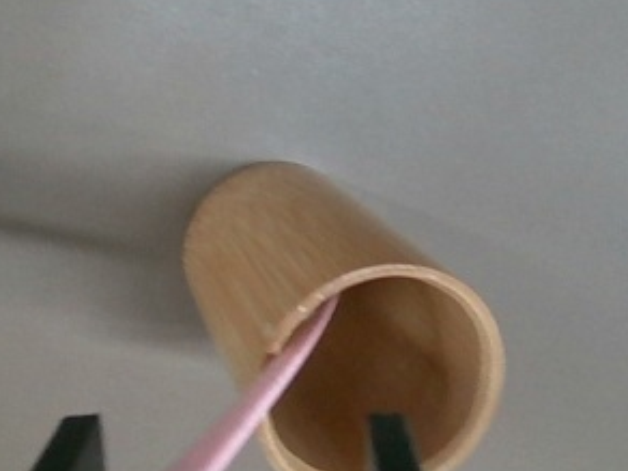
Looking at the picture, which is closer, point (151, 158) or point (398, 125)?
point (151, 158)

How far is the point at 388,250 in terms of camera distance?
0.849ft

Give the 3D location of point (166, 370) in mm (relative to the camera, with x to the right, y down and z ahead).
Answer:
(-64, 58, 369)

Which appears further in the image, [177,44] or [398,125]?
[398,125]

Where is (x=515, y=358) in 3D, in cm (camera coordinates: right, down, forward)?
(9.9, 6.0, 42.3)

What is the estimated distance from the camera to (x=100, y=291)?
348 millimetres

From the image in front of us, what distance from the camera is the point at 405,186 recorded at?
1.227ft

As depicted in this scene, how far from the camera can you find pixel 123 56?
0.319m

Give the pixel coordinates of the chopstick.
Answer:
[254,422]

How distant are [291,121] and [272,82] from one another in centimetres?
1.9

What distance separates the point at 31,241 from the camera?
13.11 inches

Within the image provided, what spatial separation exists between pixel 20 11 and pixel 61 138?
5.1 cm

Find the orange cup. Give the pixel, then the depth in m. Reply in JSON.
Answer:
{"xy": [304, 280], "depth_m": 0.248}

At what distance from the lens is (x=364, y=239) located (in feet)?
0.868

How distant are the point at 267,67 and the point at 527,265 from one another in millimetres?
163

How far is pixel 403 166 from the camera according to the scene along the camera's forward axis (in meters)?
0.370

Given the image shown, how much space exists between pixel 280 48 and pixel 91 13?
0.077m

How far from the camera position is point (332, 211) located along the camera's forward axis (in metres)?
0.293

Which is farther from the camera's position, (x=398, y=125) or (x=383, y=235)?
(x=398, y=125)
